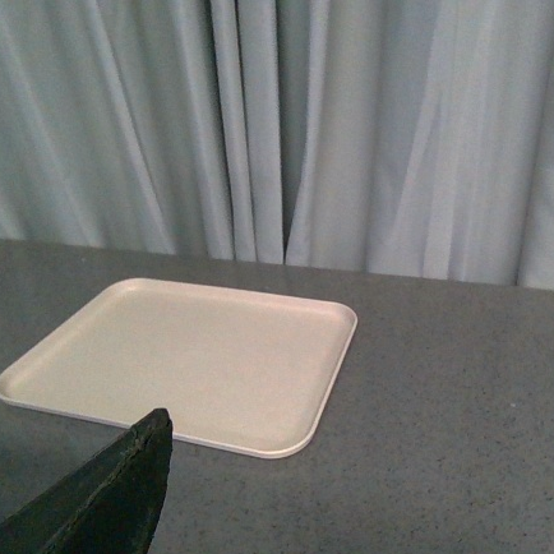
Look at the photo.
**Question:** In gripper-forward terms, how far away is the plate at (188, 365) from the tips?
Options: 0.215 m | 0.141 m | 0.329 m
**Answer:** 0.329 m

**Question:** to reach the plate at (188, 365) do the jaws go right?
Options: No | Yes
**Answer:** No

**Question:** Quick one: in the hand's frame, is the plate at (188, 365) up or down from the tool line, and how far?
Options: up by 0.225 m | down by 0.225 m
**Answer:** down by 0.225 m

